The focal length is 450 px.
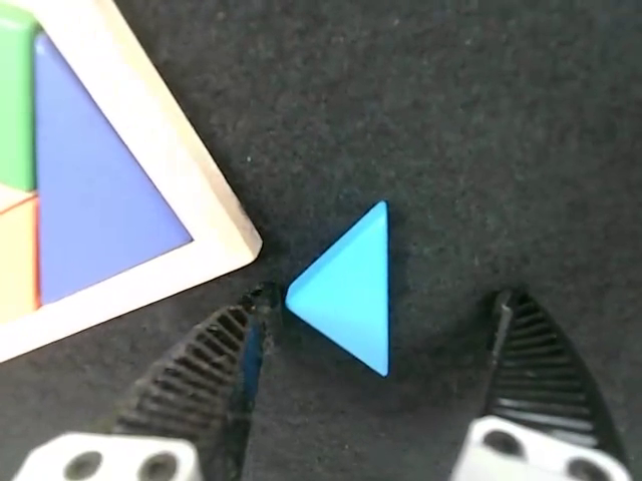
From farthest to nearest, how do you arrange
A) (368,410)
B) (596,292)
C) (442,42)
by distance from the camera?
(368,410) > (596,292) > (442,42)

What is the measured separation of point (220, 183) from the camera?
10.1cm

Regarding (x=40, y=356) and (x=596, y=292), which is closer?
(x=596, y=292)

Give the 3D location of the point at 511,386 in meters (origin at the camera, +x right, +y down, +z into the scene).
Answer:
(0.034, 0.028, 0.088)

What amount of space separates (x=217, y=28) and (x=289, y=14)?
15mm

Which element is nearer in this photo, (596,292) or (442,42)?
(442,42)

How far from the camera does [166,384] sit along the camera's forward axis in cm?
9.1

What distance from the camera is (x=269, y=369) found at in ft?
0.433

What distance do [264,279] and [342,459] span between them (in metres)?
0.071

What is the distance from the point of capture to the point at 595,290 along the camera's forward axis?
10.7 cm

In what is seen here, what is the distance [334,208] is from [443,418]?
0.240 ft

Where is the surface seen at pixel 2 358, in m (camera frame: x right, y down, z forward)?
(-0.097, 0.034, 0.132)

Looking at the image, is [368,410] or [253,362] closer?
[253,362]

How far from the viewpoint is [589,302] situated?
10.8cm

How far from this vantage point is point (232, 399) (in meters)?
0.090

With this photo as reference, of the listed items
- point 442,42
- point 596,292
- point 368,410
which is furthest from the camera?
point 368,410

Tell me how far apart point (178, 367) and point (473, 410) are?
0.084 m

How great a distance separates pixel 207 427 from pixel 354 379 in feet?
0.185

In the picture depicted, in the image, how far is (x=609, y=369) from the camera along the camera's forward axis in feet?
0.384

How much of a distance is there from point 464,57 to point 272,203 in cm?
5.2

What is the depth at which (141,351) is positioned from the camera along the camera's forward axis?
5.28 inches

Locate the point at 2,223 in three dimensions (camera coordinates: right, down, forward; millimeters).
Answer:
(-78, -4, 107)

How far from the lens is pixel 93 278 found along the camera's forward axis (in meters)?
0.112
